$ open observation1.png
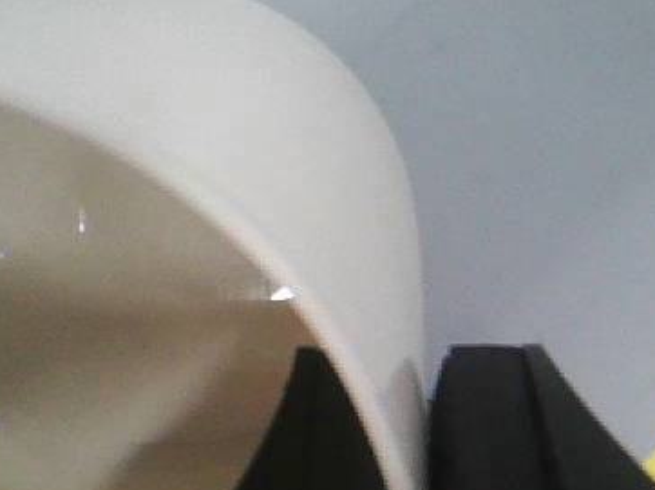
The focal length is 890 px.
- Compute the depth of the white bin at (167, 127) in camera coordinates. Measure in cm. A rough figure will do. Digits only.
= 9
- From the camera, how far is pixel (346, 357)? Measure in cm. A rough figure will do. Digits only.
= 9
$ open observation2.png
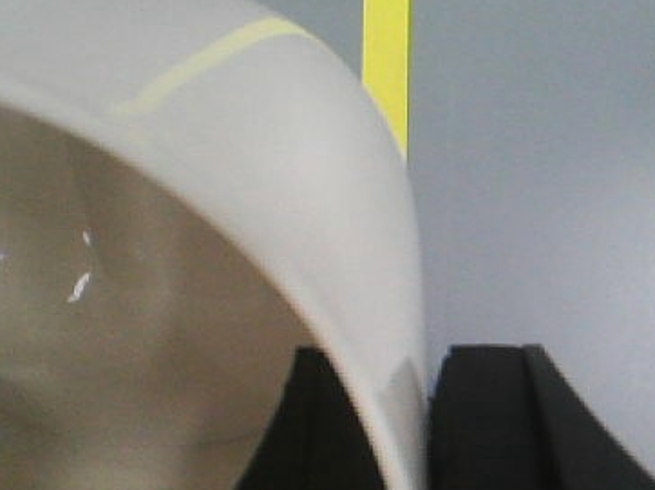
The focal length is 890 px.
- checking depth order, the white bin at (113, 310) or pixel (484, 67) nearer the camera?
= white bin at (113, 310)
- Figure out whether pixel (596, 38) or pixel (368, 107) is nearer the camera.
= pixel (368, 107)
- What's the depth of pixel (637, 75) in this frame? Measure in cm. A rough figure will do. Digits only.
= 108
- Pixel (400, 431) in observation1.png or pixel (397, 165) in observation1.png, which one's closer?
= pixel (400, 431) in observation1.png
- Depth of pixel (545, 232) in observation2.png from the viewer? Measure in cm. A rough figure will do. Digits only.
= 110
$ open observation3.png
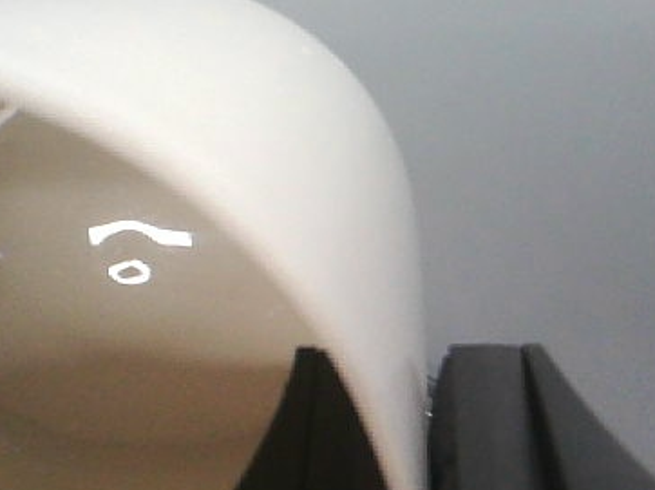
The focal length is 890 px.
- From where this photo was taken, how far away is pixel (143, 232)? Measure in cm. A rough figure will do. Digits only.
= 17
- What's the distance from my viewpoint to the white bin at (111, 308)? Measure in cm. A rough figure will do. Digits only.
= 18
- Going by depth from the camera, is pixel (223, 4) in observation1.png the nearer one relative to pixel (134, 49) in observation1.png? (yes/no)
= No
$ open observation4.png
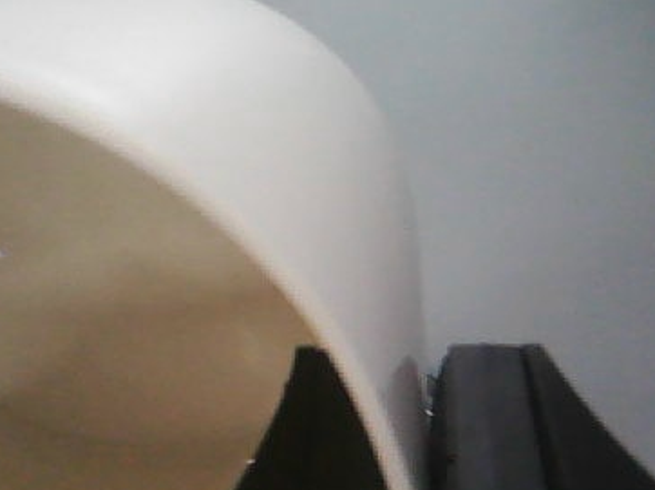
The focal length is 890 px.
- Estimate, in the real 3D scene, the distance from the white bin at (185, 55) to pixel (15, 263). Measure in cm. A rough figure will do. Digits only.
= 9
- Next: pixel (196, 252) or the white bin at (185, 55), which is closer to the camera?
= white bin at (185, 55)
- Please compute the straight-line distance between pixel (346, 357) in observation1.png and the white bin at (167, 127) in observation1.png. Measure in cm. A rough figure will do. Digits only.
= 3
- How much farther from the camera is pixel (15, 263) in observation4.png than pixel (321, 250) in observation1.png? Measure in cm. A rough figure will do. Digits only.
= 7
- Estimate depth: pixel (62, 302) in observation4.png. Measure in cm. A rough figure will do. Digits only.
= 17
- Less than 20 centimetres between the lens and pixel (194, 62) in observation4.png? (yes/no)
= Yes
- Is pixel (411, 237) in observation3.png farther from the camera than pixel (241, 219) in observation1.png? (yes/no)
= Yes
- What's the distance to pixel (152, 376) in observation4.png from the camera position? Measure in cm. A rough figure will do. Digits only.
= 17
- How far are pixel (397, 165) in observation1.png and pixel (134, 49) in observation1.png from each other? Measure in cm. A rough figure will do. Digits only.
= 6
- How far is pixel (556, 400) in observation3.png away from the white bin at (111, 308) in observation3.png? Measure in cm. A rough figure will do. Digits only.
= 10
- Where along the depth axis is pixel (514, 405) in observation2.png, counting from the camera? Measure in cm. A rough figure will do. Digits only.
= 10
